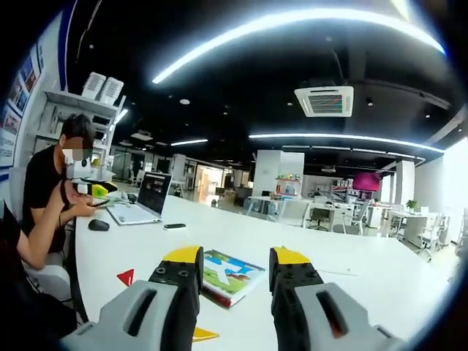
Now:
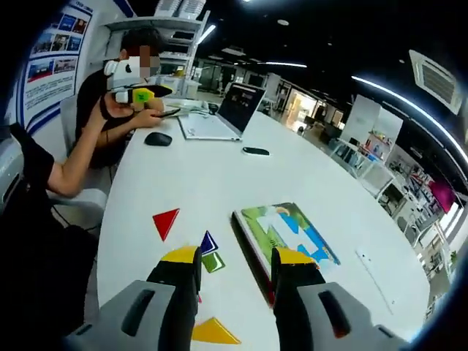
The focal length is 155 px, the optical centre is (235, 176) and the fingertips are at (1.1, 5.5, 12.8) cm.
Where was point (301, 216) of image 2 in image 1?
[222, 255]
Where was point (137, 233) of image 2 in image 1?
[110, 287]
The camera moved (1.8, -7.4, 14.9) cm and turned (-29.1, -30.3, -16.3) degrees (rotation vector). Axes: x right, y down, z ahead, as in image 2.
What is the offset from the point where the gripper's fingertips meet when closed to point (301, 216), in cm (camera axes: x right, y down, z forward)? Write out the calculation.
Same point in image 1: (222, 255)
Lens distortion: too large to triangulate
Estimated depth ≈ 34.2 cm
Right of the camera ≈ 15.9 cm
Down from the camera ≈ 9.8 cm
From the fingertips = (right, down, depth) - fingertips = (15.9, 9.8, 34.2) - (1.1, 5.5, 12.8) = (14.8, 4.3, 21.4) cm
Would closing now pinch that exact spot? no
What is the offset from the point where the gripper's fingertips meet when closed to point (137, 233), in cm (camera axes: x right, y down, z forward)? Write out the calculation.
Same point in image 1: (110, 287)
Lens distortion: too large to triangulate
Estimated depth ≈ 22.0 cm
Right of the camera ≈ -17.3 cm
Down from the camera ≈ 10.1 cm
From the fingertips = (right, down, depth) - fingertips = (-17.3, 10.1, 22.0) - (1.1, 5.5, 12.8) = (-18.4, 4.6, 9.2) cm
Would closing now pinch that exact spot? no
